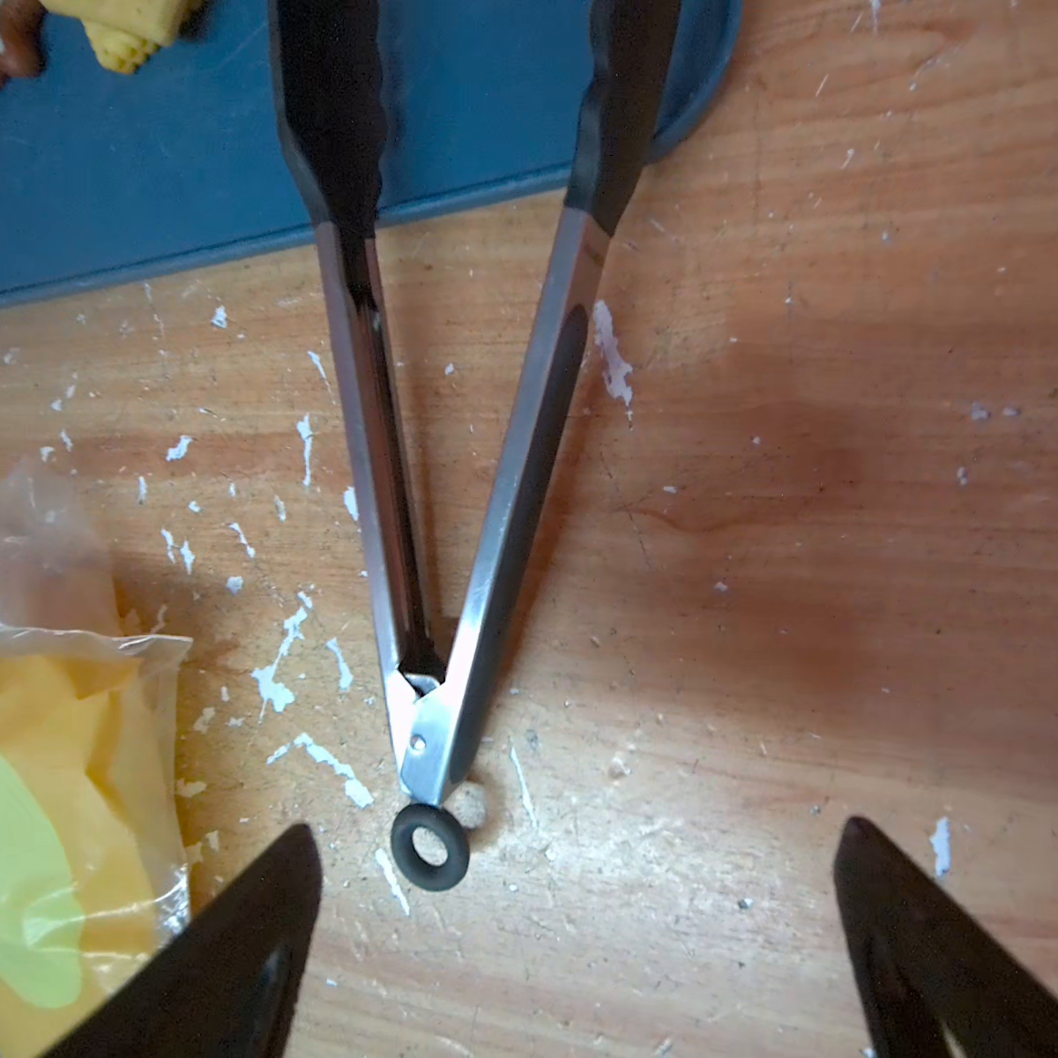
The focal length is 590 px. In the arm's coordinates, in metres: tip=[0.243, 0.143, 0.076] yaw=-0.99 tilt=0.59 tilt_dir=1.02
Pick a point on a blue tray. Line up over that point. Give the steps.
Blue tray: at (91, 182)
Going straight down, the gripper lands at: (651, 734)
Error right in the image ≈ -0.204 m
Error up in the image ≈ 0.169 m
Image right, in the arm's axes = (cos(yaw), sin(yaw)) = (cos(-0.99), sin(-0.99)) = (0.549, -0.836)
Image up, in the arm's axes = (-sin(yaw), cos(yaw)) = (0.836, 0.549)
Move = error right · image right + error up · image up = -0.204 · (0.549, -0.836) + 0.169 · (0.836, 0.549) = (0.029, 0.263) m
Goal = tip + move = (0.243, 0.143) + (0.029, 0.263) = (0.272, 0.406) m
Distance to move = √(0.029² + 0.263²) = 0.265 m
Already lined up (within 0.02 m)? 0.265 ≥ 0.02, so no
